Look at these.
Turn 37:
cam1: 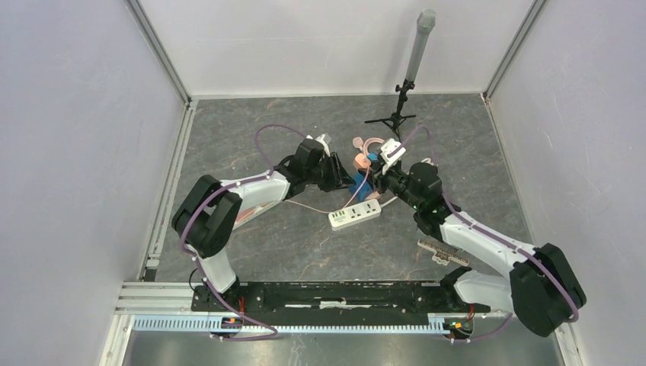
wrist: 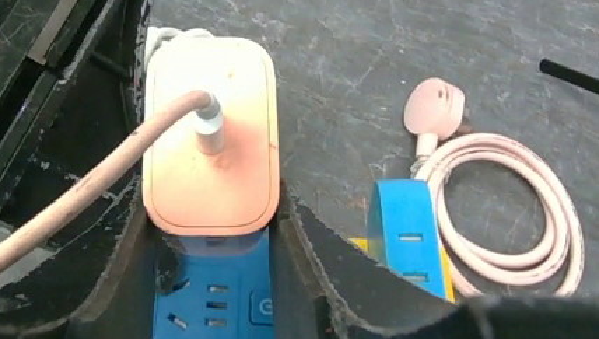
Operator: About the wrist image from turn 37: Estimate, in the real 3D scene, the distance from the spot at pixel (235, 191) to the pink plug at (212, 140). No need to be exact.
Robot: 1 cm
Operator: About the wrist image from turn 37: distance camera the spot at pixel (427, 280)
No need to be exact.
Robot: 19 cm
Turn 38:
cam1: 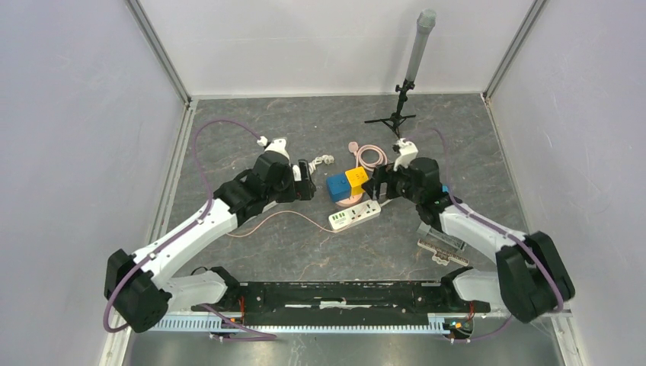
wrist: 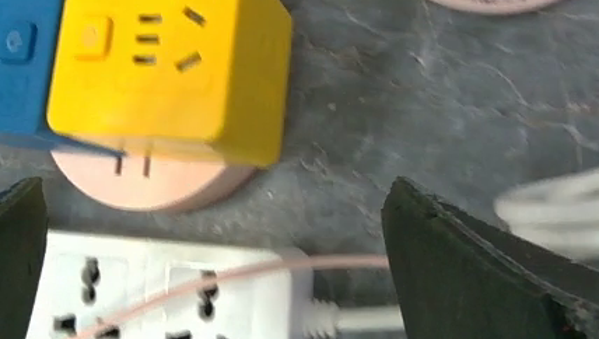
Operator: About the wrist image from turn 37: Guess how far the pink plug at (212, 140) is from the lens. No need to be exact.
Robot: 12 cm
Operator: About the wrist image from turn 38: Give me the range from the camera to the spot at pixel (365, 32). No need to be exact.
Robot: 25 cm
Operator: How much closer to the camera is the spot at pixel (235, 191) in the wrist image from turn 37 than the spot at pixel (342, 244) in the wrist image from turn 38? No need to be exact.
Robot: 12 cm
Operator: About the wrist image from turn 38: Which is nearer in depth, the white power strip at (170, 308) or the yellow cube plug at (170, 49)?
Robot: The yellow cube plug
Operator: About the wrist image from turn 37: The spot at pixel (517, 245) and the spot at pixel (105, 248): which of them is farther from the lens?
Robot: The spot at pixel (517, 245)
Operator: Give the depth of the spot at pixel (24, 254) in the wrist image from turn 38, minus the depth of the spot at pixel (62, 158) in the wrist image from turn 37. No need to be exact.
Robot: -6 cm
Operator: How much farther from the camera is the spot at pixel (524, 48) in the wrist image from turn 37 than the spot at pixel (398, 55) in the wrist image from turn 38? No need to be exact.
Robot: 20 cm
